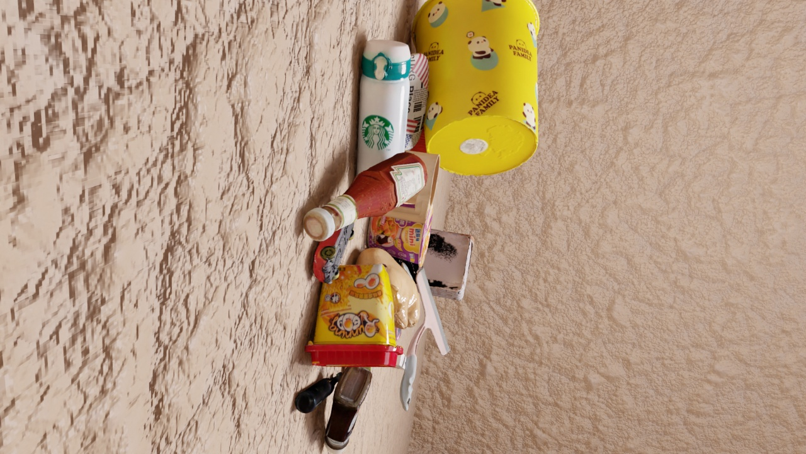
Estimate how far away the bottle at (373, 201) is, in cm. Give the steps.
Opposite edges: (304, 230), (425, 164)
Actual size ≈ 16.2 cm
Size in the image = sqrt((425 - 304)^2 + (230 - 164)^2) = 138 px
Focal length ≈ 580 px
Distance = focal length * actual size / size in the image = 580 * 16.2 / 138 = 68.1 cm
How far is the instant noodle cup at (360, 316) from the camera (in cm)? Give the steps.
Opposite edges: (354, 265), (354, 366)
Actual size ≈ 12.9 cm
Size in the image = 366 - 265 = 101 px
Distance = focal length * actual size / size in the image = 580 * 12.9 / 101 = 74.1 cm
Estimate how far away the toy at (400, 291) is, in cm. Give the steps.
Opposite edges: (367, 248), (416, 324)
Actual size ≈ 14.1 cm
Size in the image = sqrt((416 - 367)^2 + (324 - 248)^2) = 90 px
Distance = focal length * actual size / size in the image = 580 * 14.1 / 90 = 90.9 cm
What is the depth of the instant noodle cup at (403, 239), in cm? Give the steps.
Opposite edges: (367, 239), (429, 239)
Actual size ≈ 10.7 cm
Size in the image = 429 - 367 = 62 px
Distance = focal length * actual size / size in the image = 580 * 10.7 / 62 = 100.1 cm
